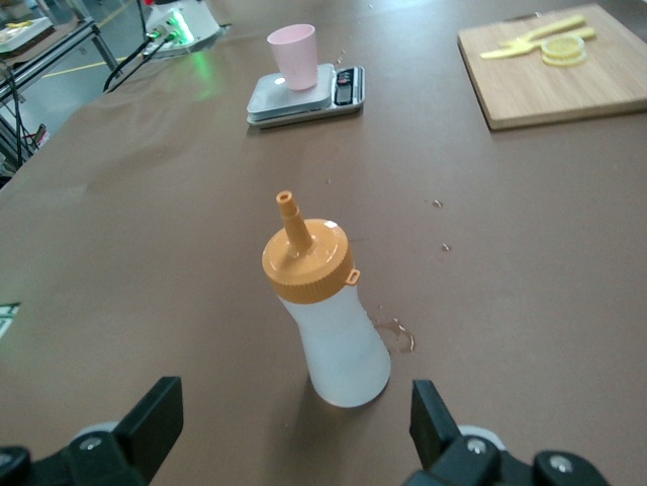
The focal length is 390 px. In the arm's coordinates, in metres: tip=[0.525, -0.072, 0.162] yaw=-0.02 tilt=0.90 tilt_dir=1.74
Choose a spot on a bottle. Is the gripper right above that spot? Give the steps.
Bottle: at (329, 324)
Where the gripper would land: (364, 480)
Error right in the picture: about 0.001 m
Error up in the picture: about 0.062 m
Picture right, in the arm's axes = (cos(yaw), sin(yaw)) = (cos(-0.02), sin(-0.02)) = (1.000, -0.020)
Picture up, in the arm's axes = (-sin(yaw), cos(yaw)) = (0.020, 1.000)
Move = error right * picture right + error up * picture up = 0.001 * (1.000, -0.020) + 0.062 * (0.020, 1.000) = (0.002, 0.062) m
Goal = tip + move = (0.525, -0.072) + (0.002, 0.062) = (0.527, -0.010) m
Distance to move = sqrt(0.002^2 + 0.062^2) = 0.062 m
Lined up (within 0.02 m)? 0.062 >= 0.02, so no
